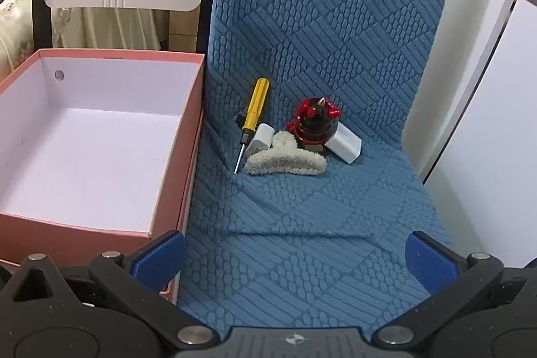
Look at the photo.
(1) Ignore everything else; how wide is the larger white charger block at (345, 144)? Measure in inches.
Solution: 2.1 inches wide.
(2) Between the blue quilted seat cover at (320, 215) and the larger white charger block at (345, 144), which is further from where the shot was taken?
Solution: I'd go with the larger white charger block.
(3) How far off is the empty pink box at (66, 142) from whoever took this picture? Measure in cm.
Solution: Looks like 45.5 centimetres.
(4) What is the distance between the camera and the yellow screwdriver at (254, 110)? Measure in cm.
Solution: The camera is 51.8 centimetres from the yellow screwdriver at (254, 110).
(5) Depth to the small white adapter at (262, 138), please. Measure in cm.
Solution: It's 50.7 centimetres away.
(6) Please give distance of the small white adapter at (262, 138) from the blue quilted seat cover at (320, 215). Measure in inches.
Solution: It comes to 5.5 inches.
